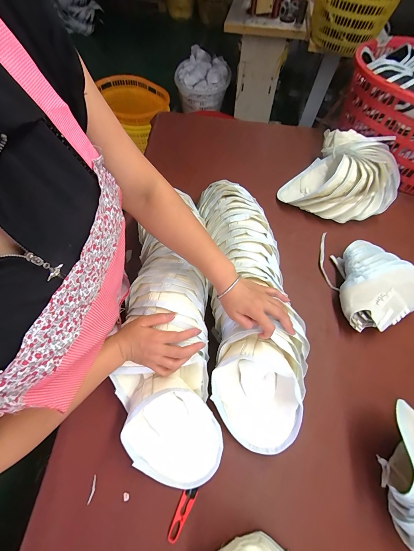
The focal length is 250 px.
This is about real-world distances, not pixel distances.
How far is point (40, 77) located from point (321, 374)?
721 millimetres

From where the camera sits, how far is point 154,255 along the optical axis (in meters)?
0.561

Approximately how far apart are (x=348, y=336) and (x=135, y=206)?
1.963ft

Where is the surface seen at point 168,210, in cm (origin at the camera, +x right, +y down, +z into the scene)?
(-6.5, -11.1, 42.1)

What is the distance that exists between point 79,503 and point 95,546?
72mm

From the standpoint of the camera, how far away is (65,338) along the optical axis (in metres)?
0.257

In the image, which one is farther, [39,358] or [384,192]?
[384,192]

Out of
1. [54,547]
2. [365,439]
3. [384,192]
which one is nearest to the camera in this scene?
[54,547]

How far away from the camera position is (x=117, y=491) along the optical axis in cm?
47.3

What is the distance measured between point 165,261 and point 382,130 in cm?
80.8

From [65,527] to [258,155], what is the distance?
134.3 centimetres

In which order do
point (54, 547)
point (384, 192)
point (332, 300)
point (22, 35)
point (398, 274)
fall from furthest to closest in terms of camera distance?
1. point (384, 192)
2. point (332, 300)
3. point (398, 274)
4. point (54, 547)
5. point (22, 35)

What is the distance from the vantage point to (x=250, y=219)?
0.622m

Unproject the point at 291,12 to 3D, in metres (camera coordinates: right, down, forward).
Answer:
(0.637, -1.992, 1.856)

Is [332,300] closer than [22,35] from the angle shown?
No

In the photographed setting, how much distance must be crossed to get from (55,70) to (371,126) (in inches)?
37.17

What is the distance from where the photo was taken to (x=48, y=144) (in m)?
0.211

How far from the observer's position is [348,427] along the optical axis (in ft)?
1.797

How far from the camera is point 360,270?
2.022 feet

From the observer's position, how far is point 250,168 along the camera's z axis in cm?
118.7

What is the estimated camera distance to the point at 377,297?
59.1 centimetres

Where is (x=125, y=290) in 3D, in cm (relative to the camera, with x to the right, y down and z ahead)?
(-17.3, 3.3, 52.5)

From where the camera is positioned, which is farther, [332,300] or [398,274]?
[332,300]
